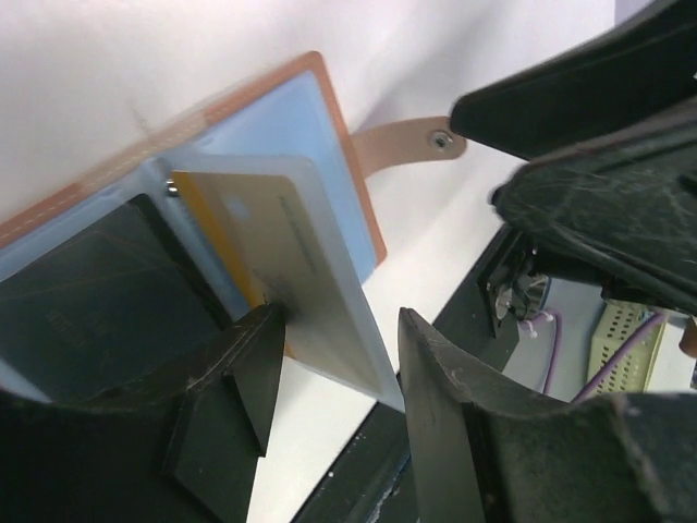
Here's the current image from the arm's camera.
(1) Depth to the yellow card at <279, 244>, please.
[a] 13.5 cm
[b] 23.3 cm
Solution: a
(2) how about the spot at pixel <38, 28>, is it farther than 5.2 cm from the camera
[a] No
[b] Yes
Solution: b
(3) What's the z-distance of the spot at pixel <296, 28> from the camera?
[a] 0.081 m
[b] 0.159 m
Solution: b
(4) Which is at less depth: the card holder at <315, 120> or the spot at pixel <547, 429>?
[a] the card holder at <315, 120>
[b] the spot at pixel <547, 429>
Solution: b
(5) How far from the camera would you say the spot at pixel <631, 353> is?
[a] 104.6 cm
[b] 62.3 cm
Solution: b
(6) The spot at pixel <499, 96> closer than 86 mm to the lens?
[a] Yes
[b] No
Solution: b
